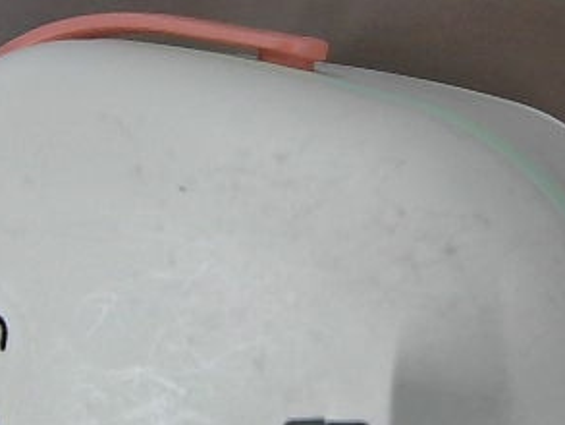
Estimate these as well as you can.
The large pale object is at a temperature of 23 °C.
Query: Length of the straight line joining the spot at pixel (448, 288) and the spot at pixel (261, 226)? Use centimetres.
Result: Going straight from the spot at pixel (448, 288) to the spot at pixel (261, 226) covers 3.8 cm.
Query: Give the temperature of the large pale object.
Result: 23 °C
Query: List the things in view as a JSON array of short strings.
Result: ["white rounded surface", "orange-red strip", "pale green line", "brown background", "black curved mark at the left edge", "dark shapes at the bottom edge"]
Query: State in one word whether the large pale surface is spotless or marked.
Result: Marked
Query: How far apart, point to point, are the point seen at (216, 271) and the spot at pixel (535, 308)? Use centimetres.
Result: The segment joining the point seen at (216, 271) and the spot at pixel (535, 308) has a length of 6.2 cm.
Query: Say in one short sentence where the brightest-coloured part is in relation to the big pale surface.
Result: The orange-red strip is along the top edge of the white surface.
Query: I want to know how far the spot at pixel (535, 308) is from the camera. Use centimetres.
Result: The camera is separated from the spot at pixel (535, 308) by 16.4 cm.
